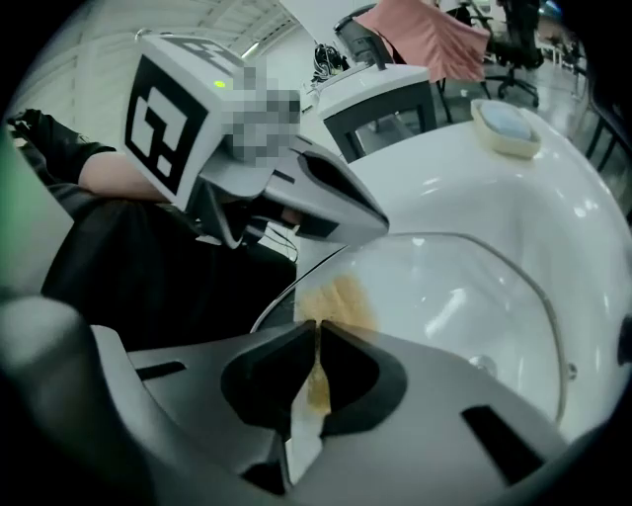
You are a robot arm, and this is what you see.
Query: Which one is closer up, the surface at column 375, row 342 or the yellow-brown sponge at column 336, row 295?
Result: The surface at column 375, row 342
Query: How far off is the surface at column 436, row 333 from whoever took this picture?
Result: Around 5.5 inches
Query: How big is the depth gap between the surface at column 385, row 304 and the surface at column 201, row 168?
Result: Around 3.5 inches
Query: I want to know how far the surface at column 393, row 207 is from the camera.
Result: Around 5.7 inches
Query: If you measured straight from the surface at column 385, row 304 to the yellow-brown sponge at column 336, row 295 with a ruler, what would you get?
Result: Around 3.4 inches
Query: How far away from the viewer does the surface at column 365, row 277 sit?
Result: Around 6.0 inches
